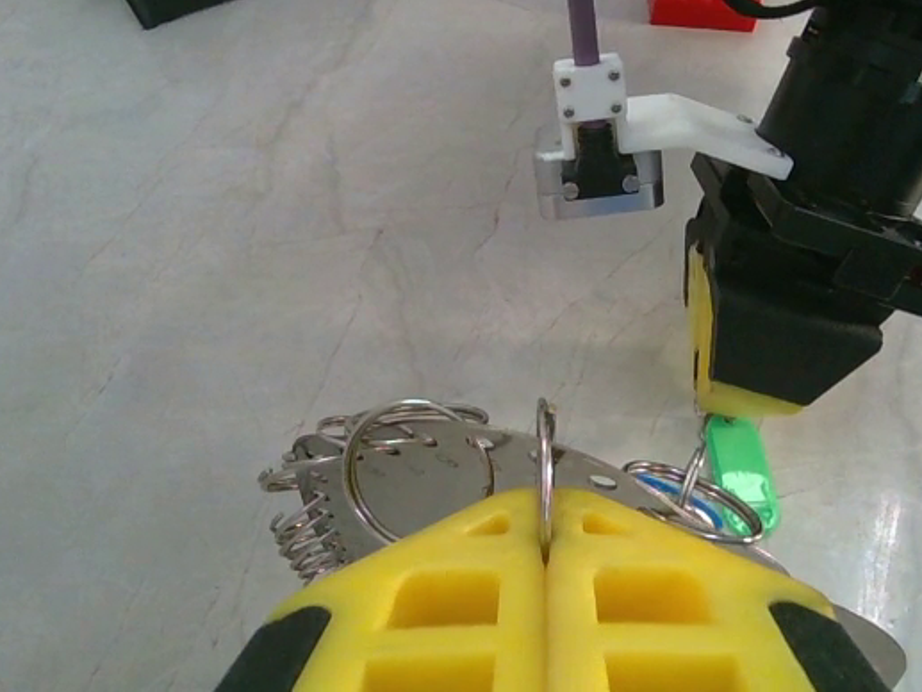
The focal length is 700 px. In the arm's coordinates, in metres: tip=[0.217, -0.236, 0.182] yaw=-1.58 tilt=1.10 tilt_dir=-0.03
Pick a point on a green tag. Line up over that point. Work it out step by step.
Green tag: at (737, 469)
Where the gripper would land: (519, 683)
Gap right in the picture ≈ 0.080 m
Gap up in the picture ≈ 0.069 m
Picture right, in the arm's axes = (cos(yaw), sin(yaw)) = (cos(-1.58), sin(-1.58)) = (-0.009, -1.000)
Picture up, in the arm's axes = (-sin(yaw), cos(yaw)) = (1.000, -0.009)
Move = gap right × picture right + gap up × picture up = 0.080 × (-0.009, -1.000) + 0.069 × (1.000, -0.009) = (0.068, -0.081) m
New position = tip + move = (0.217, -0.236) + (0.068, -0.081) = (0.285, -0.317) m
Length of the move = √(0.068² + (-0.081)²) = 0.106 m
Lined up before moving (within 0.02 m)? 0.106 ≥ 0.02, so no
